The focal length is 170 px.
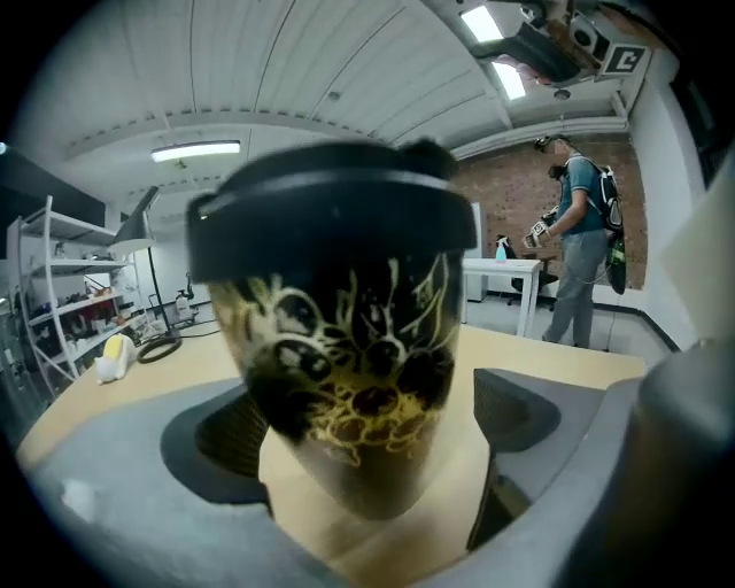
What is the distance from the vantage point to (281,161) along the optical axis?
0.300 ft

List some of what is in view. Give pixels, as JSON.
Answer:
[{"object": "bottle", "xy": [351, 378]}]
